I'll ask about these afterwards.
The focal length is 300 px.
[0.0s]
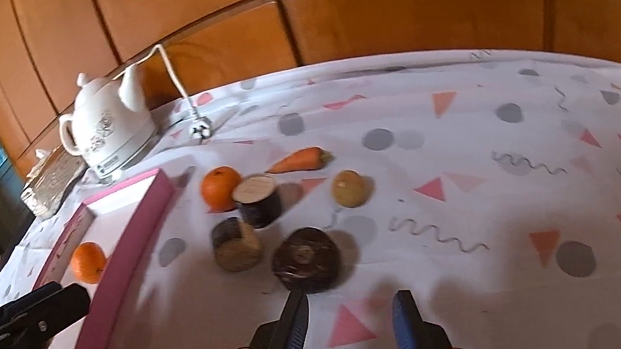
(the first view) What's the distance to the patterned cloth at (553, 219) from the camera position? 18.0 cm.
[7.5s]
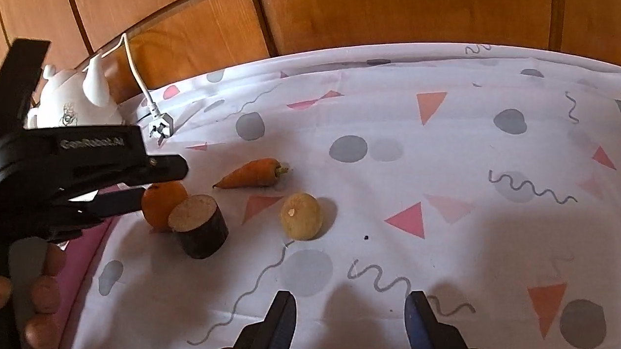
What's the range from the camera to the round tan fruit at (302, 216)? 17.3 cm.
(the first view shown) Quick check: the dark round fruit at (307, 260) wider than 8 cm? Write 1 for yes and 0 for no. 0
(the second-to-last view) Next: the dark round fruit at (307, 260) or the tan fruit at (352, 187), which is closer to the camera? The dark round fruit.
